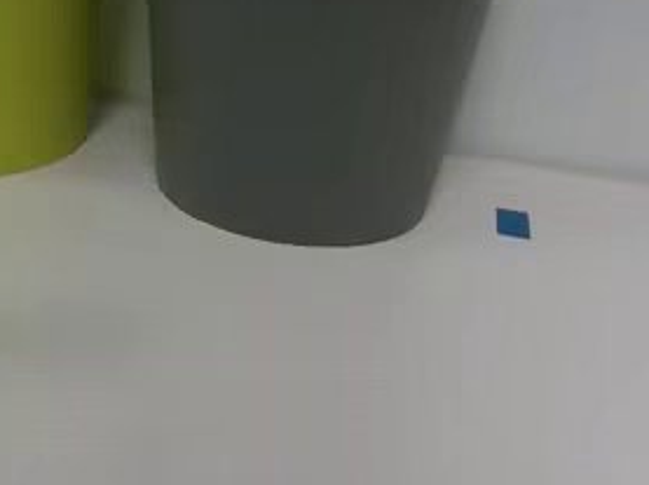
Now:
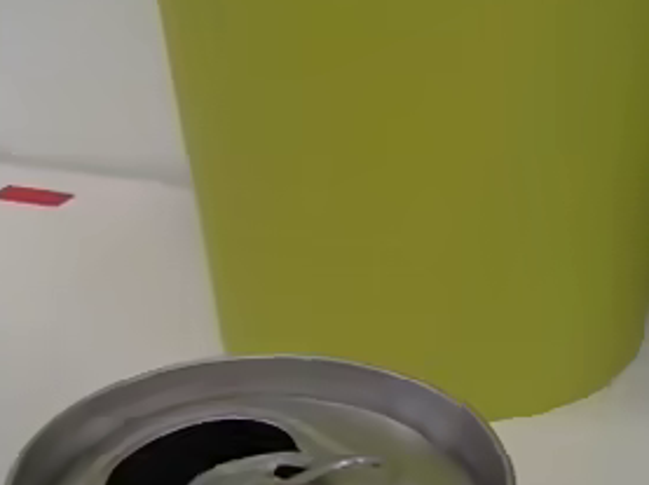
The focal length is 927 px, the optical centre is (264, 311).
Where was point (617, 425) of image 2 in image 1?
[42, 181]
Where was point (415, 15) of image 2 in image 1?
out of view
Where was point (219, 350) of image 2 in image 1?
out of view
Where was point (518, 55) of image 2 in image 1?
out of view
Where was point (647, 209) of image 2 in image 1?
[53, 57]
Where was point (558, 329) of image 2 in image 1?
[3, 121]
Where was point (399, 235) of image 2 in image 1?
out of view
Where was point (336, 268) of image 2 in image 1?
out of view
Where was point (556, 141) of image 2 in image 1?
out of view
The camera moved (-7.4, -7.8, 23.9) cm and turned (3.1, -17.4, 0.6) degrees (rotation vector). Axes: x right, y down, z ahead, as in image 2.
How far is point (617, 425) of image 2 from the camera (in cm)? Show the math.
Same point in image 1: (42, 181)
Lens distortion: small
Corrected for the turn = (42, 181) rotated by (-3.1, 17.4, -0.6) degrees = (327, 236)
Parallax in x = 327 − 617 = -290 px
Pixels from centre = 327 − 264 = 63 px
Depth = (focal length × move right − pixels from centre × move ahead) ÷ parallax = (927 × (-7.4) − 63 × 23.9) ÷ (-290) = (-6859.8 − 1505.7) ÷ (-290) = -8365.5 ÷ (-290) = 28.8 cm
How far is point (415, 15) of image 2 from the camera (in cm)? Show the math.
Same point in image 1: out of view, so can't triangulate
Depth by eye ≈ 22.0 cm
